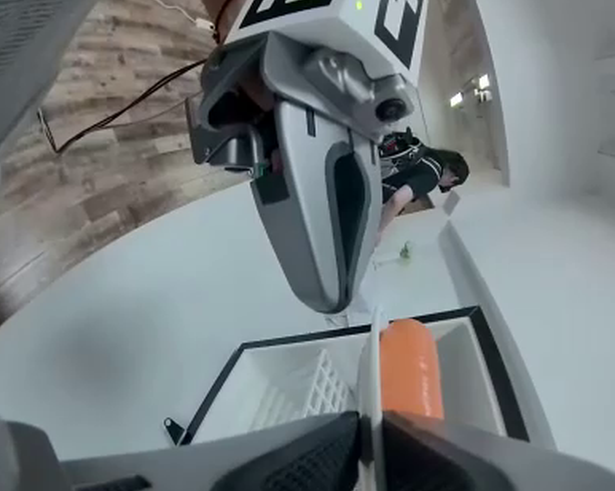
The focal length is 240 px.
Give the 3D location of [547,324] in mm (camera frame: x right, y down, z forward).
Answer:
(967, 282, 637)

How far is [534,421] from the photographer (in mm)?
401

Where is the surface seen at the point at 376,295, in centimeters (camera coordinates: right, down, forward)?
(46.4, 33.4, 155.2)

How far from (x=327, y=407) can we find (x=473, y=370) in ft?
0.770

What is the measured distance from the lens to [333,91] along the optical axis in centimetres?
11.1

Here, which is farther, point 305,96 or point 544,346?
point 544,346

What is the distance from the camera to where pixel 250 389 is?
40.2 centimetres

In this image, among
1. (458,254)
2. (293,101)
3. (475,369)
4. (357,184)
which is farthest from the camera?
(458,254)

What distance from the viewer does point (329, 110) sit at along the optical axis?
116 mm

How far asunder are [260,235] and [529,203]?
2.363 metres

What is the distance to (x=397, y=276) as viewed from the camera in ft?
5.450

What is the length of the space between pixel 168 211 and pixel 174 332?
1.049 meters

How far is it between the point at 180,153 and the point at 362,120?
1562 millimetres

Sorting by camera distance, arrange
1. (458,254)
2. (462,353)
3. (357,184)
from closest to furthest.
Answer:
(357,184) → (462,353) → (458,254)

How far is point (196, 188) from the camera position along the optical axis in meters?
1.454

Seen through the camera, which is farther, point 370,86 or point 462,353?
point 462,353

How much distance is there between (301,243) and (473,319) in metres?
0.292

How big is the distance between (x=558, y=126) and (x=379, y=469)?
270.1cm

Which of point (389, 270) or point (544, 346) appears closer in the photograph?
point (544, 346)

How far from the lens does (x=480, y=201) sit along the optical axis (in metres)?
1.816

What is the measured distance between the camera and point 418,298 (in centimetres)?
133.9

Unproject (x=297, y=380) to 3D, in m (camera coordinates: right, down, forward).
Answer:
(-0.029, 0.250, 0.413)

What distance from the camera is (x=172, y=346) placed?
36.6 cm
